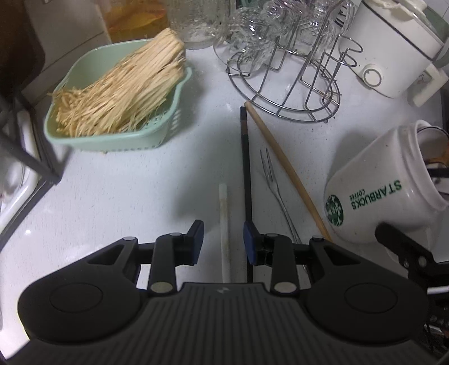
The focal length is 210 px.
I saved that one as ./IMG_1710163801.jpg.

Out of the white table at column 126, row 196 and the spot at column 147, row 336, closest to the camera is the spot at column 147, row 336.
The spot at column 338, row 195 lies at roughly 169 mm from the camera.
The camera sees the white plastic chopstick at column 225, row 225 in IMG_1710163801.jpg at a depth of 187 mm.
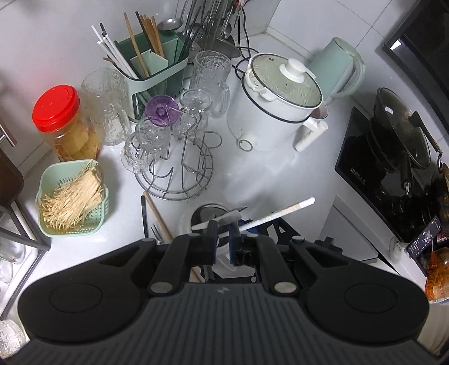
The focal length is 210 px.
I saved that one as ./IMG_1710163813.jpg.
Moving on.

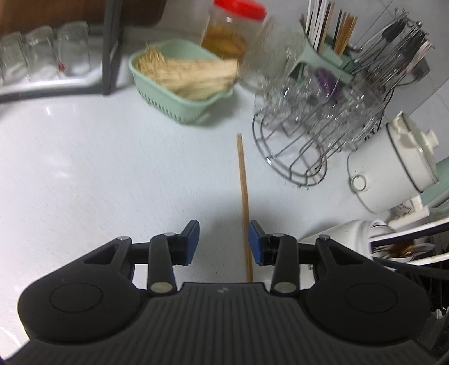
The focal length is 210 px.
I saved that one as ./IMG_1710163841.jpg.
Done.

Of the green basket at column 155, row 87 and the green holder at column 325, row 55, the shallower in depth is the green basket.
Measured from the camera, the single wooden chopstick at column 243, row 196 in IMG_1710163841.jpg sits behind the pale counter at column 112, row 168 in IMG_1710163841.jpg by 52 mm.
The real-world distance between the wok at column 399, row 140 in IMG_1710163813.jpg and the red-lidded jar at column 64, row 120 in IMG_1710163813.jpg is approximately 784 mm.
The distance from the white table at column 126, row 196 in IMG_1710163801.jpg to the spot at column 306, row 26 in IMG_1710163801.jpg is 296 mm.
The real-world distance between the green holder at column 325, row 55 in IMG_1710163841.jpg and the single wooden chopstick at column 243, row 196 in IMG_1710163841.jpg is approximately 343 mm.
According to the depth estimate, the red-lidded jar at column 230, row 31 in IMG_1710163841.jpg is 276 mm from the camera.
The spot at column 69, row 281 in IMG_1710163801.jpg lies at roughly 50 mm from the camera.
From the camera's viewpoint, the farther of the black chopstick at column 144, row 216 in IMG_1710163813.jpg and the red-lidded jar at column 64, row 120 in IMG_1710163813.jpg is the black chopstick.
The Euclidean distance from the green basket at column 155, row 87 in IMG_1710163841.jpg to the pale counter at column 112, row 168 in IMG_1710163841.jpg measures 109 mm.
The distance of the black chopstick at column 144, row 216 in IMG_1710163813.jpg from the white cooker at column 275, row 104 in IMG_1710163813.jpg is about 317 mm.
